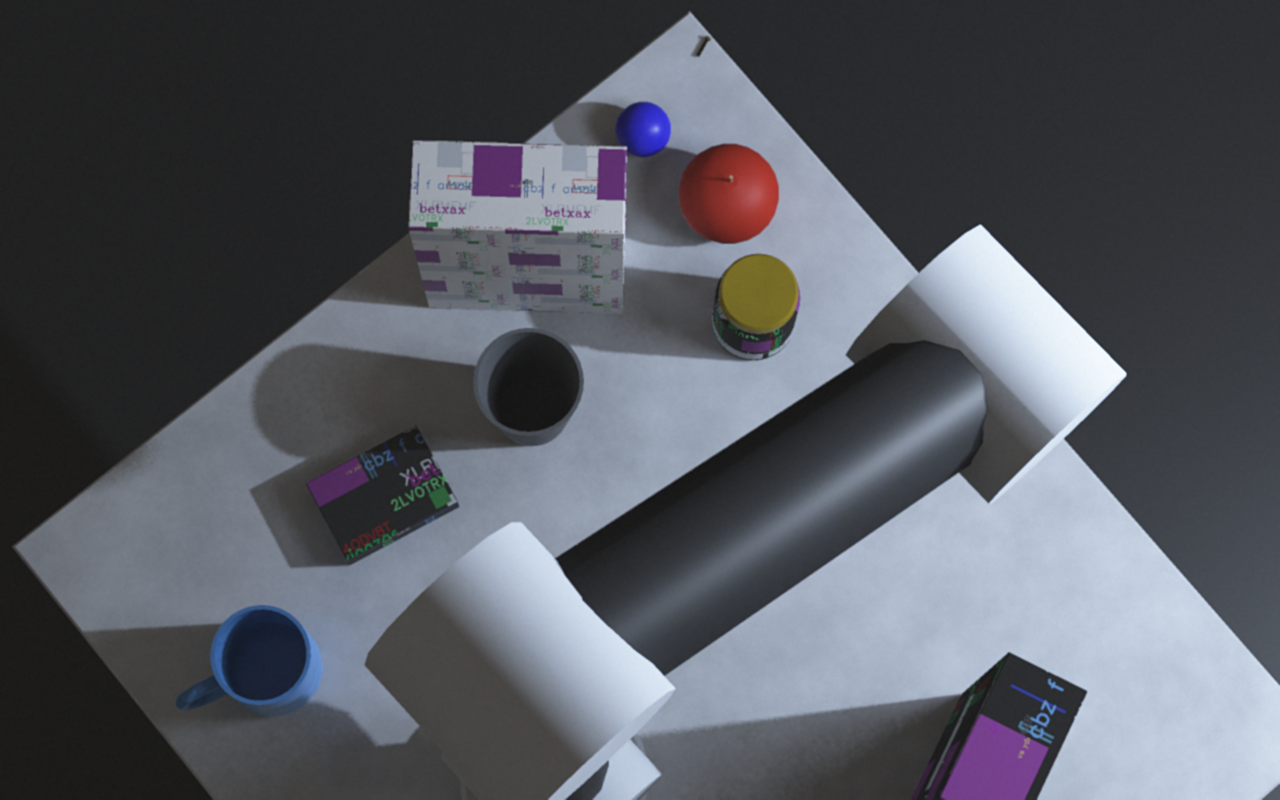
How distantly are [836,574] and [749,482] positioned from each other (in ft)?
2.317

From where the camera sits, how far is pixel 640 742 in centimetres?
211.2

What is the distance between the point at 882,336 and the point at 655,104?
688mm

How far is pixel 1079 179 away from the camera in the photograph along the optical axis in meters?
3.016

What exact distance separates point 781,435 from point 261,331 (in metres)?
1.547

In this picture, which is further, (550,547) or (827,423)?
(550,547)

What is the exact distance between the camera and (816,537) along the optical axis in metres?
1.488

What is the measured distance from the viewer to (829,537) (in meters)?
1.495

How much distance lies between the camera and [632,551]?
4.733 feet

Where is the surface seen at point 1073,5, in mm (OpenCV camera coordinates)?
(458, -416, 3055)

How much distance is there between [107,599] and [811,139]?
1118mm

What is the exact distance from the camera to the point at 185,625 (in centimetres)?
215.9

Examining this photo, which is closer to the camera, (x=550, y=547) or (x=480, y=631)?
(x=480, y=631)

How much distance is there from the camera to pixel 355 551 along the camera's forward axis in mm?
2144

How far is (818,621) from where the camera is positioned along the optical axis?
216.4cm

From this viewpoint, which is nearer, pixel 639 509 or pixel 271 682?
pixel 639 509

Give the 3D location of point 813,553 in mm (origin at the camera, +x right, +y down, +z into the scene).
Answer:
(89, 79, 1491)
